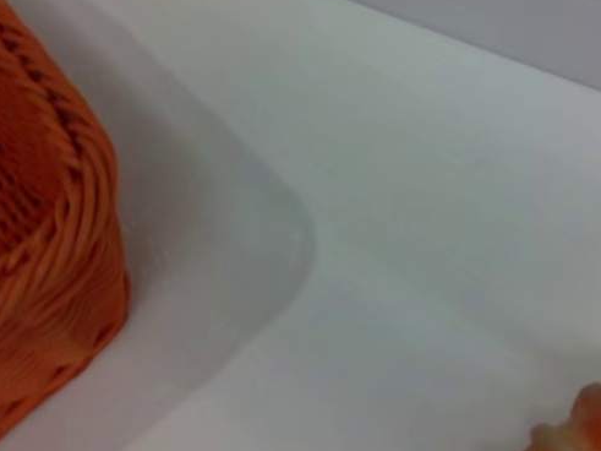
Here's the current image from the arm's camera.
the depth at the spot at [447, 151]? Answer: 290 mm or so.
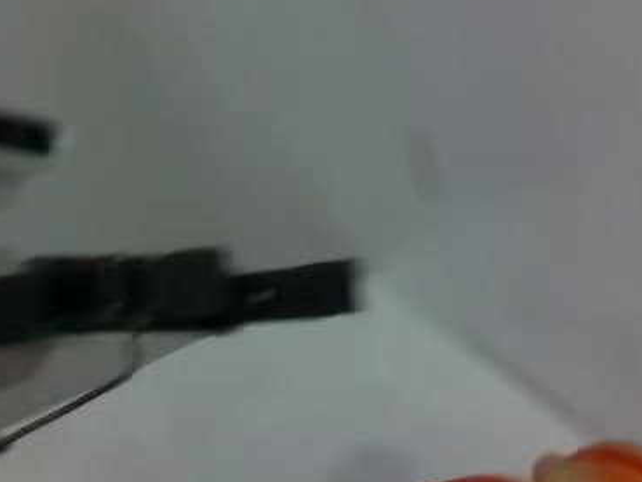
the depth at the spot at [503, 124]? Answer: 564 mm or so.
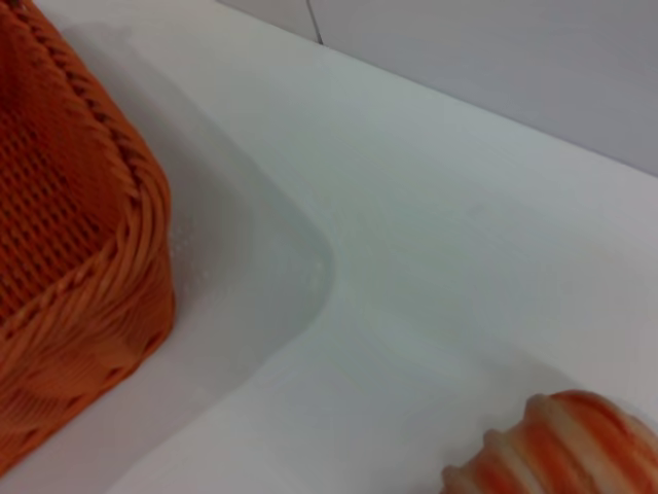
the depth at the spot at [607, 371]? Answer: 231 mm or so.
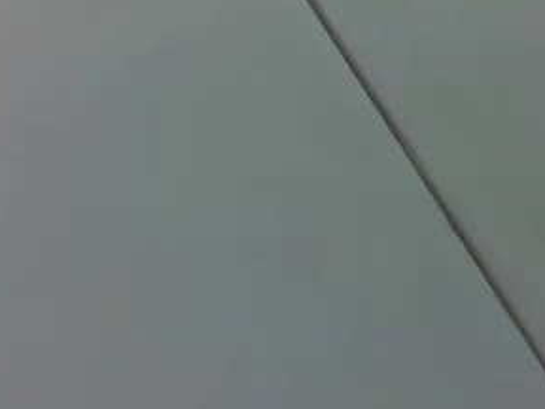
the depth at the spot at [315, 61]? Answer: 514 mm or so.
